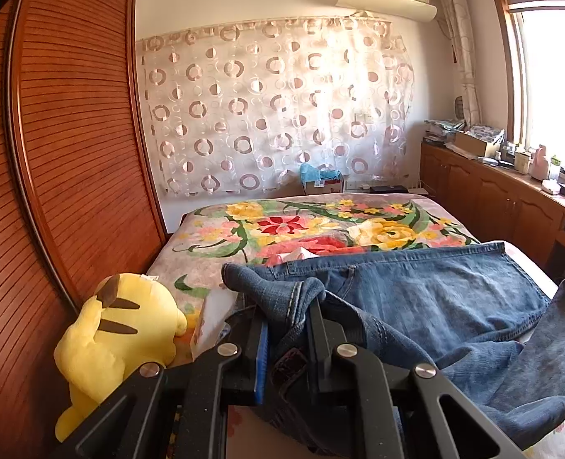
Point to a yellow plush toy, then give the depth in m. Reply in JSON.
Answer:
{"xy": [115, 333], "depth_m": 0.402}

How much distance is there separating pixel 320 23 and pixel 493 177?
163.5cm

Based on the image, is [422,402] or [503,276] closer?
[422,402]

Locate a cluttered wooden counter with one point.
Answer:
(521, 184)

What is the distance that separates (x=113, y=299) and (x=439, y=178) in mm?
2205

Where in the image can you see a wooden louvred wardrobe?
[66,126]

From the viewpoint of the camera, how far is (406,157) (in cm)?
201.3

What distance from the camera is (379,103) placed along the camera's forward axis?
5.884 ft

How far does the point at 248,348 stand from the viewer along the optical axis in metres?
0.077

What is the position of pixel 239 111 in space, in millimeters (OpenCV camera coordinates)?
(-323, -881, 1762)

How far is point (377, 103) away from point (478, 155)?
0.896 metres

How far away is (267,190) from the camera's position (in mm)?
2095

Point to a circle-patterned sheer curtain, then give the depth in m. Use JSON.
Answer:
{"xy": [277, 105], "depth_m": 1.784}

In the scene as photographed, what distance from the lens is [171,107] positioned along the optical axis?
1.641 metres

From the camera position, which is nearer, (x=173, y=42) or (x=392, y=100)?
(x=173, y=42)

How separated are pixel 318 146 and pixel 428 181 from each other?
3.331 ft

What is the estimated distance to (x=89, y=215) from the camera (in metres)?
0.632

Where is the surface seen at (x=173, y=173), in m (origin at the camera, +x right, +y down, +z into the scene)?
(-0.883, -0.462, 1.919)

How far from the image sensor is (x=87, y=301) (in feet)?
1.311

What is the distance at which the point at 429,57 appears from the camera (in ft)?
5.156

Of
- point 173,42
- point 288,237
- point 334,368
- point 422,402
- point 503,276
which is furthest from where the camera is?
point 173,42

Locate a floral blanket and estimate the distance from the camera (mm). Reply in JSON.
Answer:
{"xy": [294, 226], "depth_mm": 1150}

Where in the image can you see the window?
[563, 84]
